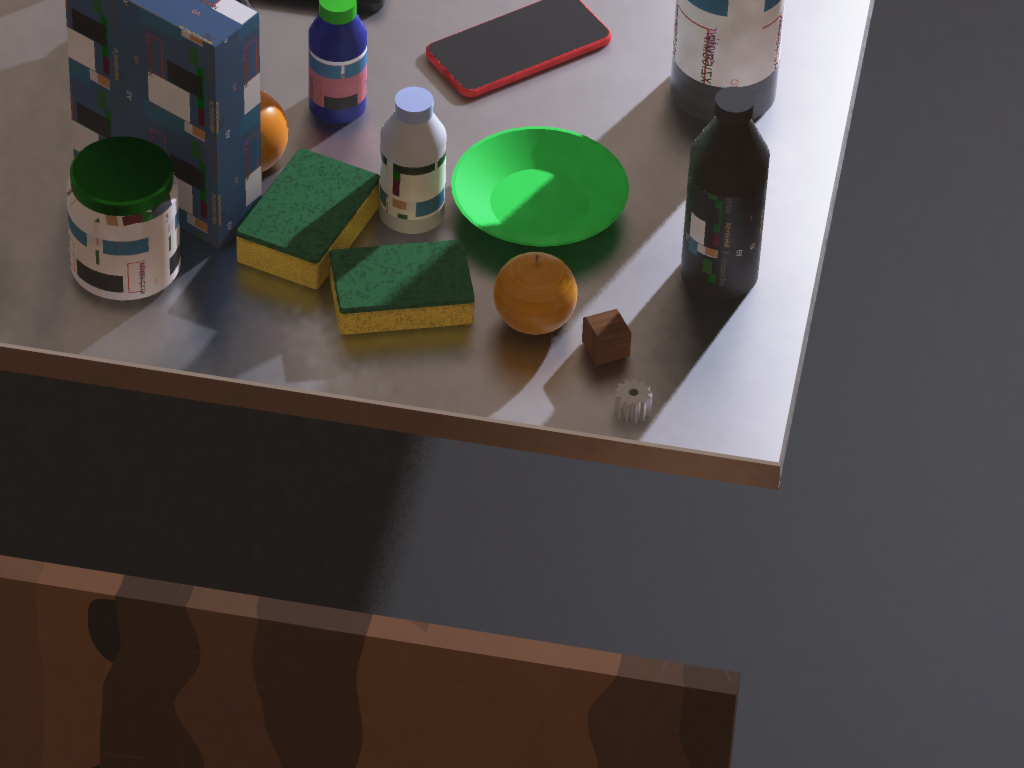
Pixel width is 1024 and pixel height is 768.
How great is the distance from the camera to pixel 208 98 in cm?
333.5

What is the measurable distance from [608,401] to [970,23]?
5.873 feet

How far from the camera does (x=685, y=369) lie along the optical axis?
132.37 inches

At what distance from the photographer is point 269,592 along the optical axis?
14.291ft

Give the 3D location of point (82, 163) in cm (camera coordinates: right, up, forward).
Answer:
(-33.0, 16.9, 335.2)

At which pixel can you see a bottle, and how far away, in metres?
[412,164], 3.408 metres

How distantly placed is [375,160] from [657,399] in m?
0.346

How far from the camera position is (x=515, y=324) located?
3359 millimetres

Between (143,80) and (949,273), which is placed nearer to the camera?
(143,80)

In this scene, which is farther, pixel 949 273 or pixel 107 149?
pixel 949 273

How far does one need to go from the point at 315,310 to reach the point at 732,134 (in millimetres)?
356

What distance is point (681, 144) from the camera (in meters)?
3.546

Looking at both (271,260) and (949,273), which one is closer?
(271,260)

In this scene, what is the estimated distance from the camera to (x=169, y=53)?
3.333 meters

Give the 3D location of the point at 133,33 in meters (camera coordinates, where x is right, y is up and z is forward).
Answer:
(-0.291, 0.269, 3.347)

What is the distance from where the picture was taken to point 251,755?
3.060m

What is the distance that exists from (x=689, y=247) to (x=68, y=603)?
66.0 cm

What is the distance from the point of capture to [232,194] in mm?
3418
